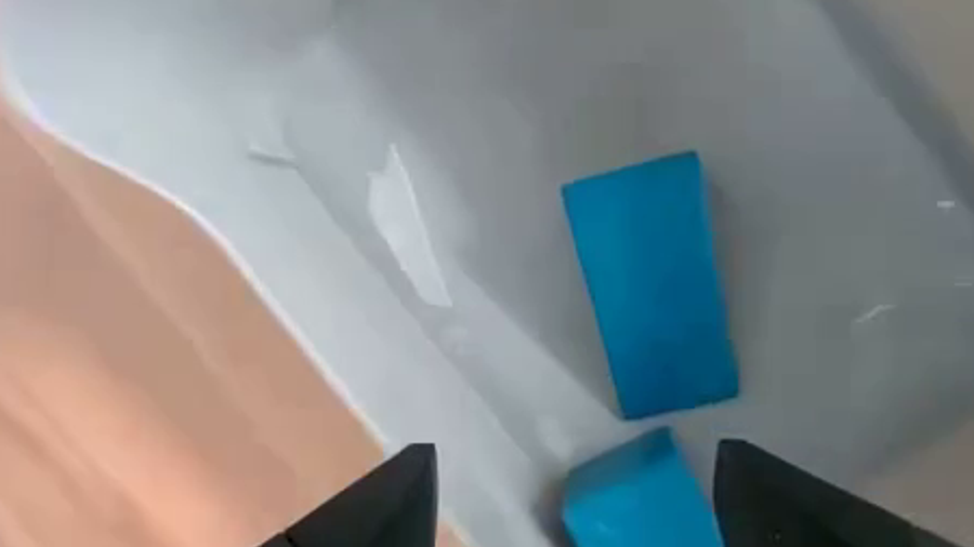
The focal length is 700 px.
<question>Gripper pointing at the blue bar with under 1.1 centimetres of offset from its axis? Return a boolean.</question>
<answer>false</answer>
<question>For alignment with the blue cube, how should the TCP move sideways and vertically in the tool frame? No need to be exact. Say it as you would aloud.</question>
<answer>two centimetres right, four centimetres down</answer>
